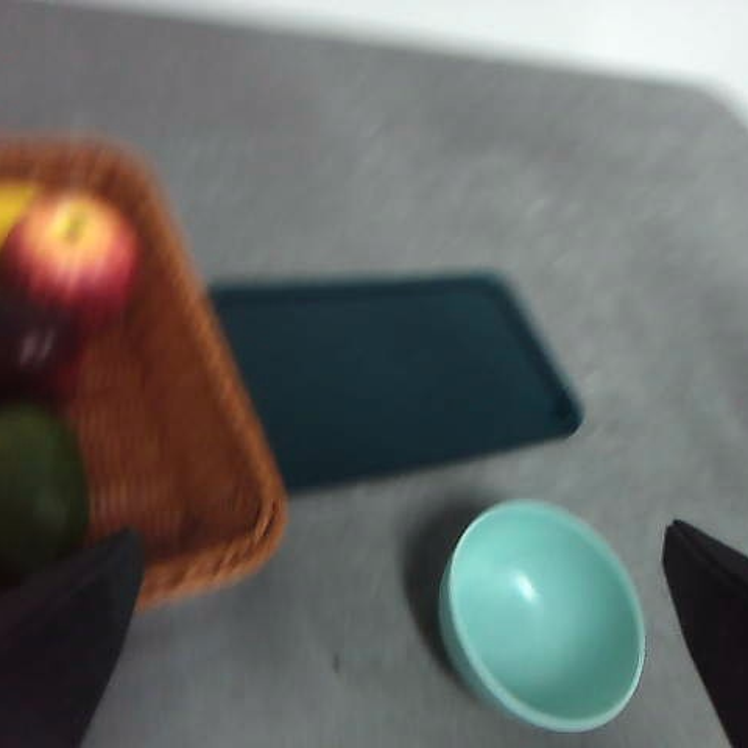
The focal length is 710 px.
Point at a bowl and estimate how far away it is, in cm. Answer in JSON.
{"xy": [543, 616], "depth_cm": 42.3}
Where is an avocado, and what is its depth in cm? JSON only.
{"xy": [25, 488], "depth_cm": 30.8}
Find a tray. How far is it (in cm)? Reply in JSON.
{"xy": [387, 376], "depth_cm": 49.7}
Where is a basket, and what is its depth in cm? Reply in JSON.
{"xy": [225, 469], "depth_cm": 36.7}
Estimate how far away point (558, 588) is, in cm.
42.7
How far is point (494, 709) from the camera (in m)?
0.398
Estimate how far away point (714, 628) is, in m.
0.104
